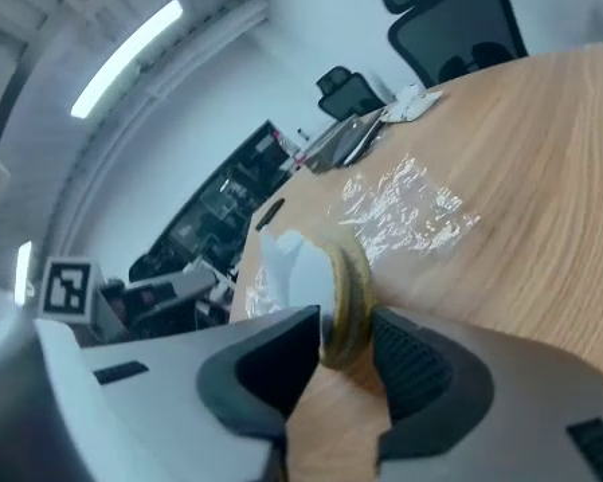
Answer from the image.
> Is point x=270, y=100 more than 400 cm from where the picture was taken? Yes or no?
no
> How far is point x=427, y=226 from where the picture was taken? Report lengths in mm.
roughly 174 mm
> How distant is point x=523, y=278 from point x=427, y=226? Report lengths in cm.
roughly 10.2 cm
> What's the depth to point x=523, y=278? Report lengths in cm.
roughly 8.2 cm
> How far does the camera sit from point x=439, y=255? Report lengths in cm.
roughly 14.6 cm
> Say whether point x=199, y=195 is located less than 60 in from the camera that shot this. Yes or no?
no
